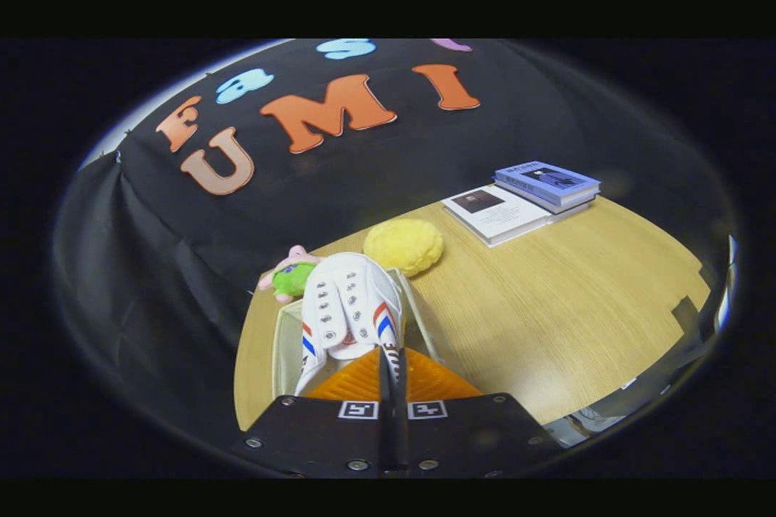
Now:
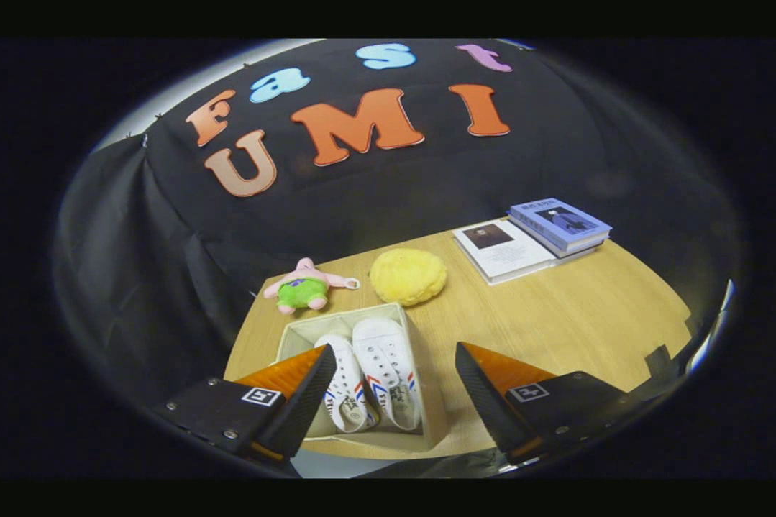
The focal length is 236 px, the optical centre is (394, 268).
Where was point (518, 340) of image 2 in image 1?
[529, 297]
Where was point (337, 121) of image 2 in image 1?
[307, 109]
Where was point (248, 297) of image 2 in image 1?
[246, 295]
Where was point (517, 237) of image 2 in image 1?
[508, 199]
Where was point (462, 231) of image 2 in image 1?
[451, 200]
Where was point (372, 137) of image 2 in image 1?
[344, 120]
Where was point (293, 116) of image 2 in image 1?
[261, 110]
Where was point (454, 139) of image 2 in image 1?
[426, 115]
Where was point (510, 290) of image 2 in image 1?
[511, 250]
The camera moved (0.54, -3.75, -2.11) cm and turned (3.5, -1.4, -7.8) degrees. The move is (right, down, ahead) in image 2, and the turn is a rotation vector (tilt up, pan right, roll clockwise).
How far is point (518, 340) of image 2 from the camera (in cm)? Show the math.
Match in image 1: (529, 297)
Lens distortion: too large to triangulate
Depth by eye: about 35.2 cm
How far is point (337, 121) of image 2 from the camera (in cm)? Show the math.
Match in image 1: (307, 109)
Lens distortion: too large to triangulate
Depth by eye: about 60.8 cm
